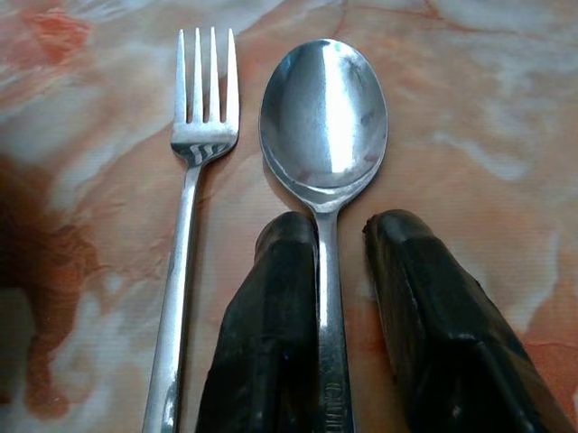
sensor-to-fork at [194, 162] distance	11.9 centimetres
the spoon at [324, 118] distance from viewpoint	12.0 centimetres
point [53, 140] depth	13.0 centimetres
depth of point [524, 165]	11.7 centimetres
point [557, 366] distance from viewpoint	8.9 centimetres
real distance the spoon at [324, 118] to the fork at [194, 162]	4.6 centimetres
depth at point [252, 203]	11.2 centimetres
